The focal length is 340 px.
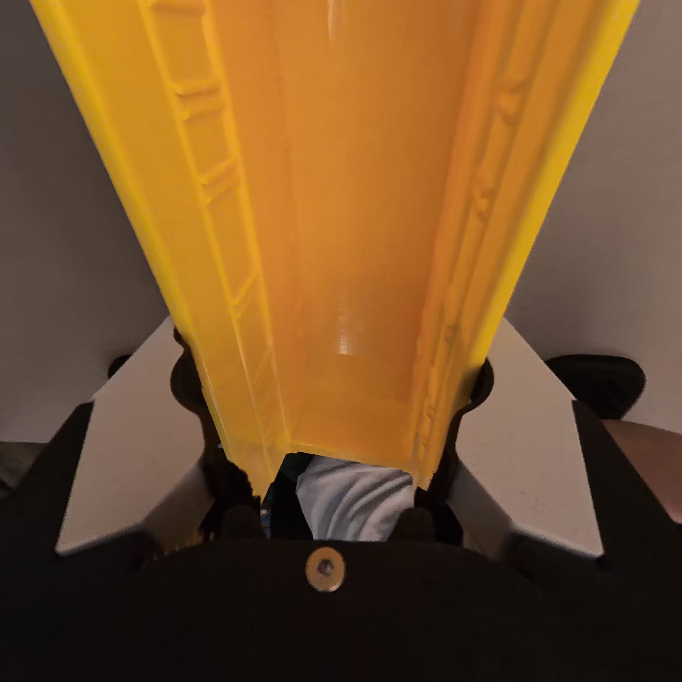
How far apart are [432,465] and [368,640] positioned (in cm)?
12.2

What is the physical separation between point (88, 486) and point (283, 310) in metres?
0.129

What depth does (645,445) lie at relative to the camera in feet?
0.969

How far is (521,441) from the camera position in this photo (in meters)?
0.075

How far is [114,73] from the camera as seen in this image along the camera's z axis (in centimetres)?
7.2

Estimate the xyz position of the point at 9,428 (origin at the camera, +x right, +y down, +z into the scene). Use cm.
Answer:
(-53.4, 13.9, 54.9)

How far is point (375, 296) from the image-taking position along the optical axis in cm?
20.5

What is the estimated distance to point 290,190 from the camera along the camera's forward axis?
0.172 meters

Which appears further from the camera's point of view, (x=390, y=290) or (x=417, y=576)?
(x=390, y=290)

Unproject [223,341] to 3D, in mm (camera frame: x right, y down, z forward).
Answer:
(-44, 0, 129)

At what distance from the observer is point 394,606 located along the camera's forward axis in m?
0.048

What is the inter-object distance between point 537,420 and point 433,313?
0.089 metres

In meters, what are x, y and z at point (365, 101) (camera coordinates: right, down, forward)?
(0.011, -0.105, 0.145)

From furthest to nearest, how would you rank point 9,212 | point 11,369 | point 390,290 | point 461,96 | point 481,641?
point 11,369 → point 9,212 → point 390,290 → point 461,96 → point 481,641

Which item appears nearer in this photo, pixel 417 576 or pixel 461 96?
pixel 417 576

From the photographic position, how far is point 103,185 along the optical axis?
28.1cm

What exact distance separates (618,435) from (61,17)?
1.387ft

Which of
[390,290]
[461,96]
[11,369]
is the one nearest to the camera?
[461,96]

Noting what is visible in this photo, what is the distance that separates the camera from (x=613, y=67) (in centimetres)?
21.5

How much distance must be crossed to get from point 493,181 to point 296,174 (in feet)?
0.365

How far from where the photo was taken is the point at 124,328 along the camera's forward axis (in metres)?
0.390

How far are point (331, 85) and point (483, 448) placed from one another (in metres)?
0.154

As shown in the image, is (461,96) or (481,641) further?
(461,96)
